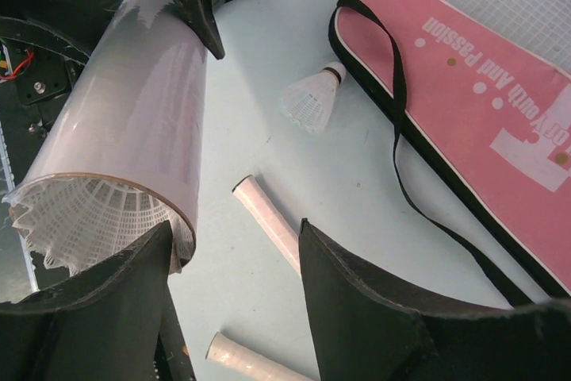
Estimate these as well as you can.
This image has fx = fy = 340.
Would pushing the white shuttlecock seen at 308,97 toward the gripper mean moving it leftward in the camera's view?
Yes

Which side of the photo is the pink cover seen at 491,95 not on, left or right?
Left

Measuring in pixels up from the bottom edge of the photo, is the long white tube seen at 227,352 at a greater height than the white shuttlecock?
No

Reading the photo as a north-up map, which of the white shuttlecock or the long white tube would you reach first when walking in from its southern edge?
The long white tube

